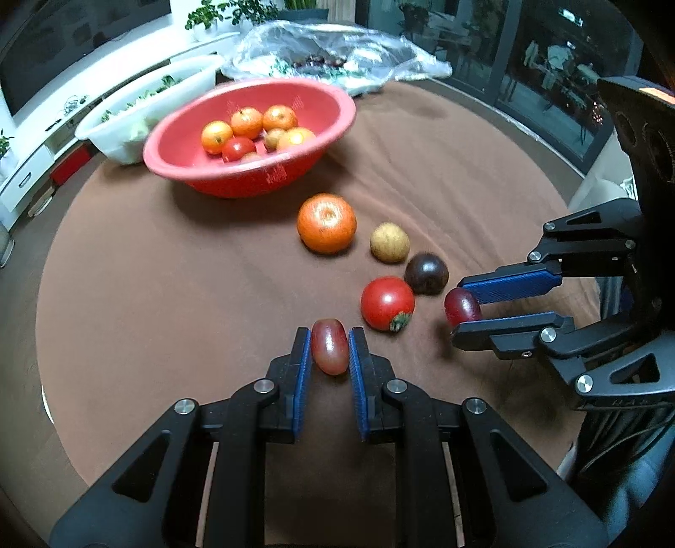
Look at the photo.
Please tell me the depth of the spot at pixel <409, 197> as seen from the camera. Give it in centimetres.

approx. 24cm

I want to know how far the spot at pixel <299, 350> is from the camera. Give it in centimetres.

approx. 10cm

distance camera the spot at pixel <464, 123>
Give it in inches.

approx. 14in

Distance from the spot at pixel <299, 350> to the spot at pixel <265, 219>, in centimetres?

approx. 15cm

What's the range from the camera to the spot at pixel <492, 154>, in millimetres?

approx. 299mm

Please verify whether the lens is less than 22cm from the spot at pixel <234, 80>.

no

